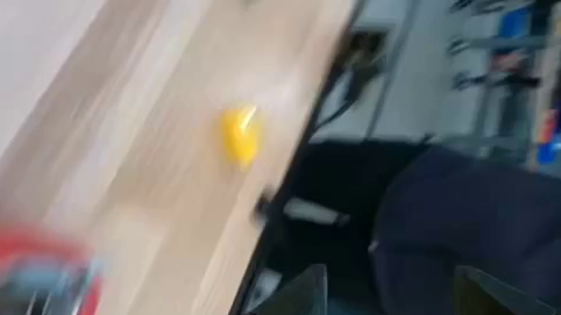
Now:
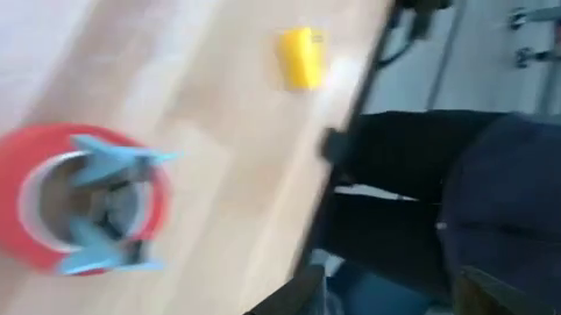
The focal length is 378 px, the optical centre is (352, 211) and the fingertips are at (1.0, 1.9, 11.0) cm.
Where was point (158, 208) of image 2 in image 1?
[92, 306]
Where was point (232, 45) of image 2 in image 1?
[170, 133]
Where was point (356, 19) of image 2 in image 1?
[291, 96]
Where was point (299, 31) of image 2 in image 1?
[236, 113]
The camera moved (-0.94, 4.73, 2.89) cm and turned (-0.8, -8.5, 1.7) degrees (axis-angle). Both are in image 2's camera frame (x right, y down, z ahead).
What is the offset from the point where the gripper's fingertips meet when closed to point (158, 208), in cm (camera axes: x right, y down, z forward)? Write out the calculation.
Same point in image 1: (92, 306)
Lens distortion: small
Corrected for the turn = (92, 306) rotated by (0.8, 8.5, -1.7) degrees = (171, 299)
Disparity in y = 299 - 208 = 91 px
Pixels from centre = 299 - 211 = 88 px
Depth = (focal length × move down - pixels from centre × move ahead) / disparity = (378 × 4.73 - 88 × 2.89) / 91 = (1787.94 - 254.32) / 91 = 1533.62 / 91 = 16.9 cm
Right of the camera = (x - centre x) × depth / focal length = (158 - 352) × 16.9 / 378 = -8.7 cm
Down from the camera = (y - centre y) × depth / focal length = (208 - 211) × 16.9 / 378 = -0.1 cm
Offset = (right, down, depth) - fingertips = (-8.7, -0.1, 16.9) - (1.0, 1.9, 11.0) = (-9.7, -2.0, 5.9) cm
If I closed now, would that point be between the fingertips? no
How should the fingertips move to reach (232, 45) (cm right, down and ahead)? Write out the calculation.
Same point in image 1: (170, 133)
Lens distortion: small
Corrected for the turn = (170, 133) rotated by (0.8, 8.5, -1.7) degrees = (232, 136)
Disparity in y = 136 - 45 = 91 px
Pixels from centre = 136 - 211 = -75 px
Depth = (focal length × move down - pixels from centre × move ahead) / disparity = (378 × 4.73 - (-75) × 2.89) / 91 = (1787.94 - (-216.75)) / 91 = 2004.69 / 91 = 22.0 cm
Right of the camera = (x - centre x) × depth / focal length = (232 - 352) × 22.0 / 378 = -7.0 cm
Down from the camera = (y - centre y) × depth / focal length = (45 - 211) × 22.0 / 378 = -9.7 cm
Offset = (right, down, depth) - fingertips = (-7.0, -9.7, 22.0) - (1.0, 1.9, 11.0) = (-8.0, -11.6, 11.0) cm
If I closed now, would that point be between the fingertips? no
